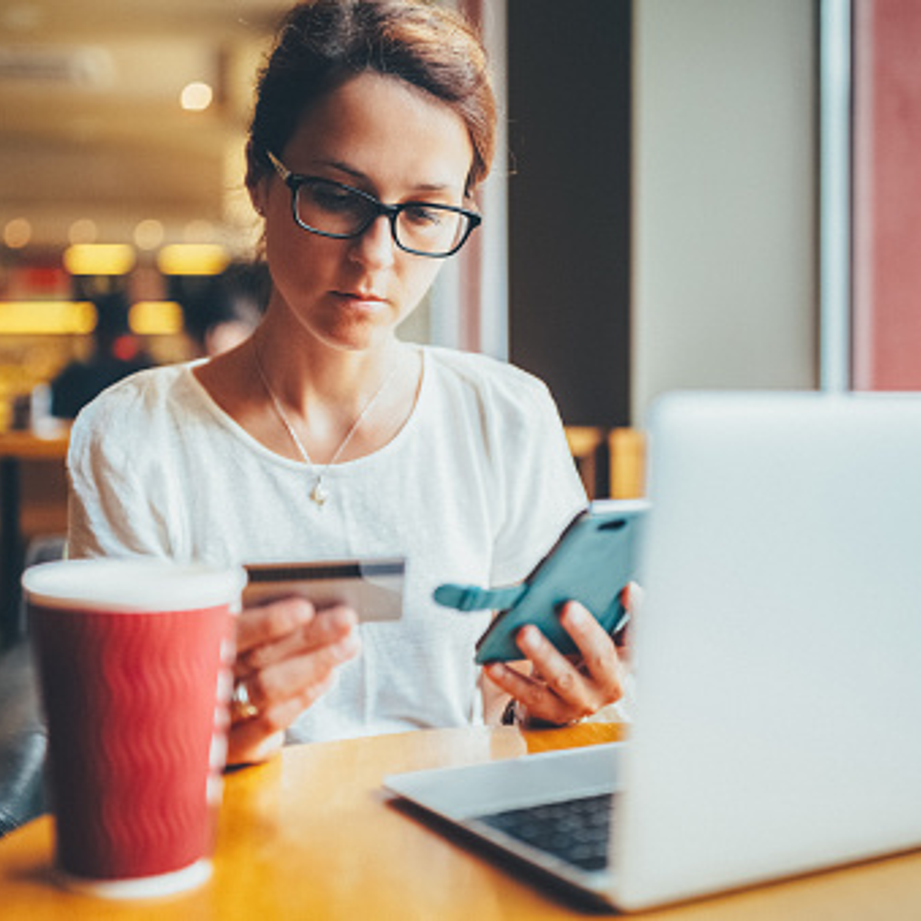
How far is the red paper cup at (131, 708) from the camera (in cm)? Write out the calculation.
Endpoints: (131, 561), (131, 898)
Physical size ≈ 17.5 cm
Size in the image = 898 − 561 = 337 px
Focal length ≈ 1220 px
Depth = focal length × physical size ÷ size in the image = 1220 × 17.5 ÷ 337 = 63.4 cm
